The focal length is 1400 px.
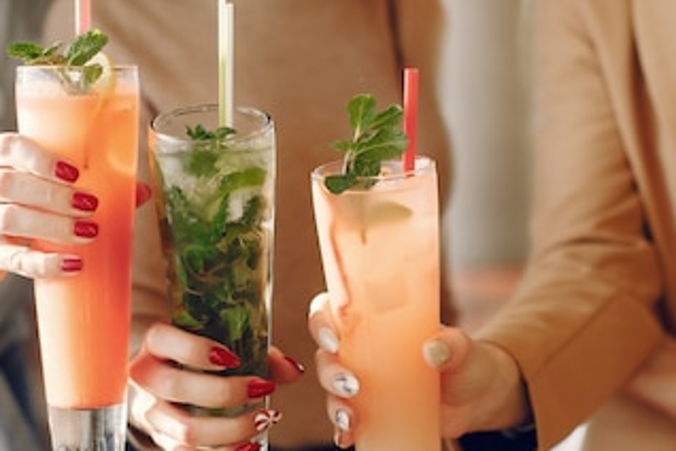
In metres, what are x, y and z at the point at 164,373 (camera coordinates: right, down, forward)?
(-0.11, 0.10, 0.90)

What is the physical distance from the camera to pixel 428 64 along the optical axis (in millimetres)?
1298

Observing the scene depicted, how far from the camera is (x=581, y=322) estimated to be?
1173 millimetres

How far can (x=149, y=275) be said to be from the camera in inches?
38.5

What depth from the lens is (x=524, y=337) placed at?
3.73 ft

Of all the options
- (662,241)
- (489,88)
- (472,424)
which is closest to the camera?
(472,424)

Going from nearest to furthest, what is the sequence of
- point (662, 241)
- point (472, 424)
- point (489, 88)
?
point (472, 424) → point (662, 241) → point (489, 88)

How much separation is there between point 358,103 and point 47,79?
0.20 m

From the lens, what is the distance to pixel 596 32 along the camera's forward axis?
1.26 meters

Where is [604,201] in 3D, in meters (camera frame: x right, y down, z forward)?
(0.23, -0.02, 1.24)

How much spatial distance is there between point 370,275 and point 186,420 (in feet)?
0.51

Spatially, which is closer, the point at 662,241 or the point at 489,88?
the point at 662,241

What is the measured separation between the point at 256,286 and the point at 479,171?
6.96ft

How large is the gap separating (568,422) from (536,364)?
0.19 feet

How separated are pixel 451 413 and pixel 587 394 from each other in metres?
0.17

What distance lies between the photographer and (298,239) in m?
1.10

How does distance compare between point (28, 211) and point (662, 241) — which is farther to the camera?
point (662, 241)

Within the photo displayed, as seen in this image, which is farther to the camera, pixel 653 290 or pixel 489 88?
pixel 489 88

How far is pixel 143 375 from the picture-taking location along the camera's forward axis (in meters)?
0.92

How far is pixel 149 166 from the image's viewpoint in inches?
35.5

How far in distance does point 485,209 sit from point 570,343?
175 centimetres

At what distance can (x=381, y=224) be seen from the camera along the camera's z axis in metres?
0.87

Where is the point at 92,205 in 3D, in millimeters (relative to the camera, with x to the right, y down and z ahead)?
(-150, -12, 848)
